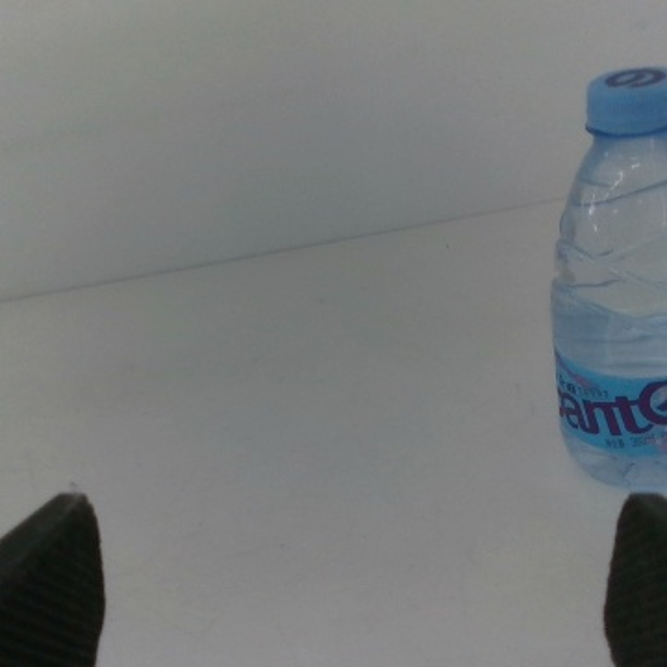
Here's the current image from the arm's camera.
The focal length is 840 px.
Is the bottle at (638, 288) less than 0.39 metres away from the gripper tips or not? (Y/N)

Y

